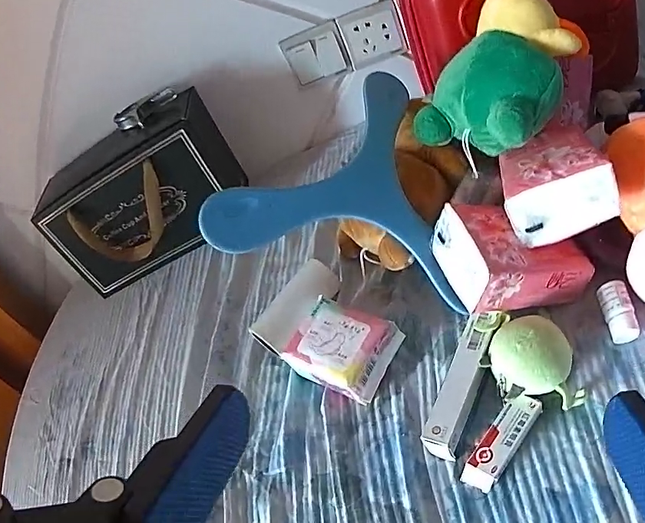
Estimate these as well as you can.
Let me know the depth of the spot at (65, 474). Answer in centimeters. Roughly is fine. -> around 50 cm
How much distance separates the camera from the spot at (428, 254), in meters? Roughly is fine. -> around 0.42 m
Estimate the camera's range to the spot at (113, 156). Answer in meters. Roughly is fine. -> around 0.56 m
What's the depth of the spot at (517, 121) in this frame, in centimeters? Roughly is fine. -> around 34 cm
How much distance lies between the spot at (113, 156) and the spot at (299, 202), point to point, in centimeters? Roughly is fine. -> around 32 cm
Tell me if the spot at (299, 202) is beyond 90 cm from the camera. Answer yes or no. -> no
